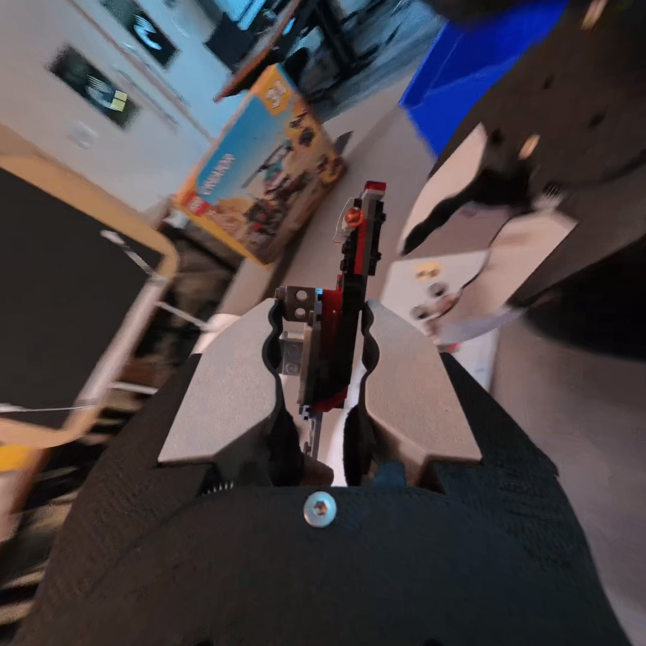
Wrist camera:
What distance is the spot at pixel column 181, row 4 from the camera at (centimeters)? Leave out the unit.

382.2

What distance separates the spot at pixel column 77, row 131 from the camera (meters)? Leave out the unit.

3.282

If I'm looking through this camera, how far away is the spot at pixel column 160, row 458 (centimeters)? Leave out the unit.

6.2

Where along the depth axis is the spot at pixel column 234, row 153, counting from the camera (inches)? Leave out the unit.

16.8

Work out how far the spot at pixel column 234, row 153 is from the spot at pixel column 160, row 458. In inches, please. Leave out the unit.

19.0

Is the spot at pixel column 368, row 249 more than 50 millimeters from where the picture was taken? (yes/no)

yes

